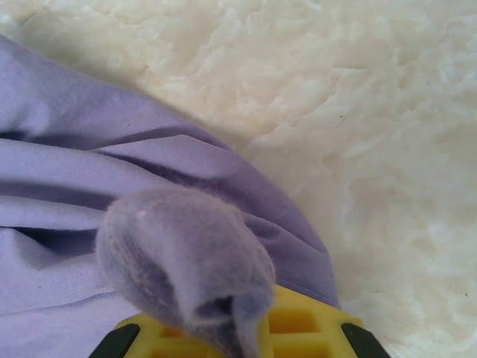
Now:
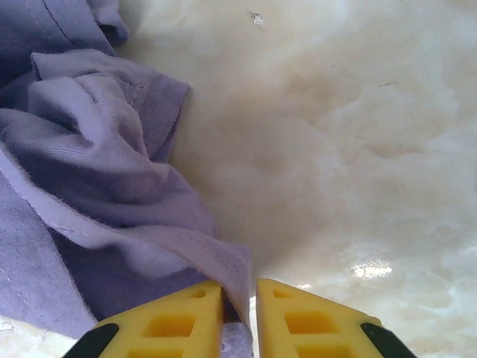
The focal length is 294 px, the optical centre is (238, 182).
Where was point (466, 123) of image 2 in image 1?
[430, 328]
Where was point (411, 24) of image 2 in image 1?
[392, 255]
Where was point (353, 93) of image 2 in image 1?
[354, 294]
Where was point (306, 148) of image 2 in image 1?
hidden
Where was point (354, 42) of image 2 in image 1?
[355, 261]
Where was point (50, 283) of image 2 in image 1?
out of view
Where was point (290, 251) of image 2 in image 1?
out of view
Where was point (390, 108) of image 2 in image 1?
[378, 308]
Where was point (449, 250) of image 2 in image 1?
out of view
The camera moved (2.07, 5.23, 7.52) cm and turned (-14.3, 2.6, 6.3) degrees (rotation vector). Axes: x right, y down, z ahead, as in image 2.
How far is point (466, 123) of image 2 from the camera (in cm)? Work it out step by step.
Same point in image 1: (430, 328)
Lens distortion: small
With the camera's turn undone = (430, 328) rotated by (14.3, -2.6, -6.3) degrees = (408, 224)
Shift in y = 224 - 123 = 101 px
Pixels from centre = 224 - 182 = 42 px
Depth = (focal length * move down - pixels from centre * move ahead) / shift = (294 * 5.23 - 42 * 7.52) / 101 = (1537.62 - 315.84) / 101 = 1221.78 / 101 = 12.1 cm
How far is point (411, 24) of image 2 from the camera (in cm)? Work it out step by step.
Same point in image 1: (392, 255)
Lens distortion: small
With the camera's turn undone = (392, 255) rotated by (14.3, -2.6, -6.3) degrees = (375, 164)
Shift in y = 164 - 24 = 140 px
Pixels from centre = 164 - 182 = -18 px
Depth = (focal length * move down - pixels from centre * move ahead) / shift = (294 * 5.23 - (-18) * 7.52) / 140 = (1537.62 - (-135.36)) / 140 = 1672.98 / 140 = 11.9 cm
